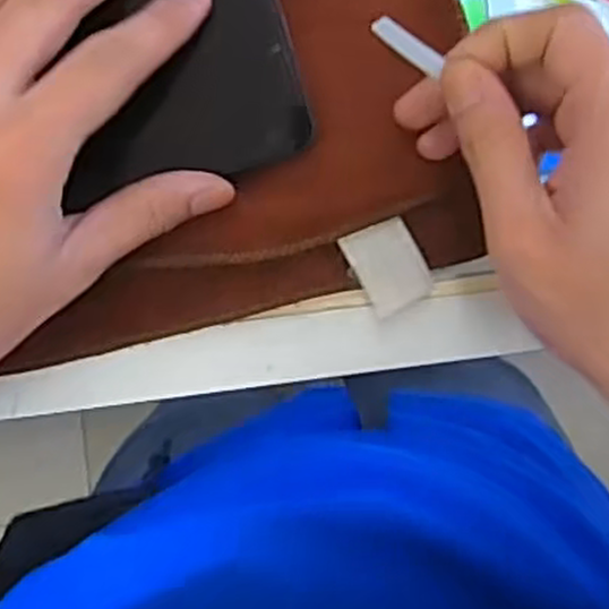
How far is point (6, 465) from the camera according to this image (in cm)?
99.8

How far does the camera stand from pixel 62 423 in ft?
3.341

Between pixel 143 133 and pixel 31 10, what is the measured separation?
55mm

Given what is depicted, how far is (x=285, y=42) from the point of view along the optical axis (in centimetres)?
30.3

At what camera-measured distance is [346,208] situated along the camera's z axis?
0.320 meters

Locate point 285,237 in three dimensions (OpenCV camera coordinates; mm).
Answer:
(-6, -26, 320)

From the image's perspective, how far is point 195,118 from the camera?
306mm

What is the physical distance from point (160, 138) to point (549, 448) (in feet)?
1.164

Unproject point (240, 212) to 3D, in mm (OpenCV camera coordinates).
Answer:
(-22, -34, 316)

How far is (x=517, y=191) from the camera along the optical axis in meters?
0.257

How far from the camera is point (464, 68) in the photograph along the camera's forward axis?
0.263 meters

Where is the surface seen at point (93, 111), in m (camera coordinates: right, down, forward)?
(-0.064, -0.060, 0.269)

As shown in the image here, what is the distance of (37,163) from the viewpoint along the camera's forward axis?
263 millimetres

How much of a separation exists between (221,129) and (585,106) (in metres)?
0.131

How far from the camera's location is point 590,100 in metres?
0.241
